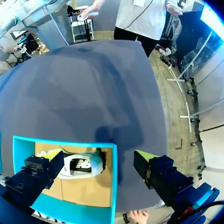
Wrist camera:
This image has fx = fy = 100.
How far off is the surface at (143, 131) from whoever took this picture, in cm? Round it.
38 cm
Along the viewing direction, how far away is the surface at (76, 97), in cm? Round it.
42 cm
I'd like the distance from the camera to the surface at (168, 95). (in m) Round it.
1.33 m
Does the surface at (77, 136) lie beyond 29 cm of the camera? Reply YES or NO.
YES
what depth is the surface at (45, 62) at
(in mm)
500 mm
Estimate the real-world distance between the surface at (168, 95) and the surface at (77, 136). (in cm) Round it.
143 cm
